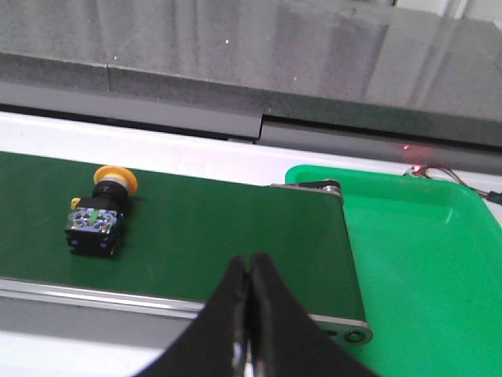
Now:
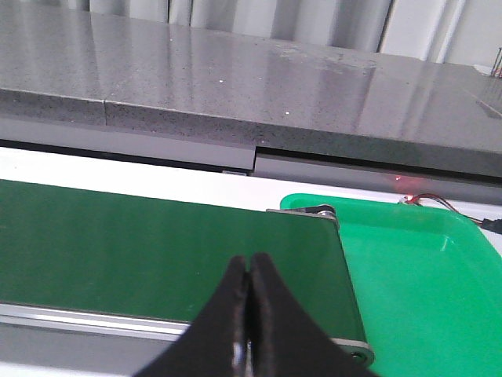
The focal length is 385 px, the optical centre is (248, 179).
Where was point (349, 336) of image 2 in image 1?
[348, 315]
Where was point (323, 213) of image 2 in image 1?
[328, 188]
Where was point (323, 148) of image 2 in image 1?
[331, 116]
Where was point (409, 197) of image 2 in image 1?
[417, 168]
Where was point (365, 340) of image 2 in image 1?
[365, 318]
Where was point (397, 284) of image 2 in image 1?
[398, 257]
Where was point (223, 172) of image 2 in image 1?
[229, 140]
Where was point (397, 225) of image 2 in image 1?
[402, 196]
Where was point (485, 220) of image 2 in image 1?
[491, 192]
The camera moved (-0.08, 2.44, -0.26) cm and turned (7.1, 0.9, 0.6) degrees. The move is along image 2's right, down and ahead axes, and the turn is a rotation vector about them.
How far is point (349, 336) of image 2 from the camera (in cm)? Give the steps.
Same point in image 1: (348, 315)
Lens distortion: small
Corrected for the turn = (348, 315) rotated by (-7.1, -0.9, -0.6) degrees = (348, 370)
Parallax in y = 370 - 336 = 34 px
Pixels from centre = 370 - 179 = 191 px
Depth = (focal length * move down - pixels from centre * move ahead) / parallax = (385 * 2.44 - 191 * (-0.26)) / 34 = (939.4 - (-49.66)) / 34 = 989.06 / 34 = 29.1 cm
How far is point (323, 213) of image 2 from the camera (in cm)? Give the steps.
Same point in image 1: (328, 188)
Lens distortion: small
Corrected for the turn = (328, 188) rotated by (-7.1, -0.9, -0.6) degrees = (323, 235)
Parallax in y = 235 - 213 = 22 px
Pixels from centre = 235 - 179 = 56 px
Depth = (focal length * move down - pixels from centre * move ahead) / parallax = (385 * 2.44 - 56 * (-0.26)) / 22 = (939.4 - (-14.56)) / 22 = 953.96 / 22 = 43.4 cm
